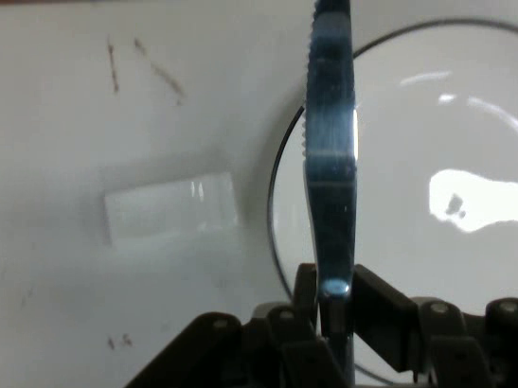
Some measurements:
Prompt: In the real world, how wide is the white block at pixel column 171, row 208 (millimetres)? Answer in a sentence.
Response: From the image, the width of the white block at pixel column 171, row 208 is estimated at 28 millimetres.

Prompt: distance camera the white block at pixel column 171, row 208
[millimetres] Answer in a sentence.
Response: Along the camera's viewing axis, the white block at pixel column 171, row 208 is 305 millimetres out.

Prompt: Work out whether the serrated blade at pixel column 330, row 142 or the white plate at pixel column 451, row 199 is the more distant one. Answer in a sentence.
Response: Measured from the camera, the farther of the serrated blade at pixel column 330, row 142 and the white plate at pixel column 451, row 199 is the white plate.

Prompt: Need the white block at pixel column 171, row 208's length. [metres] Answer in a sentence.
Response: The estimate for the length of the white block at pixel column 171, row 208 is 0.070 metres.

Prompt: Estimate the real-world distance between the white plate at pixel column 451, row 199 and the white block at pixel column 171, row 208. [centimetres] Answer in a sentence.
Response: The 3D distance between the white plate at pixel column 451, row 199 and the white block at pixel column 171, row 208 comes to 15.0 centimetres.

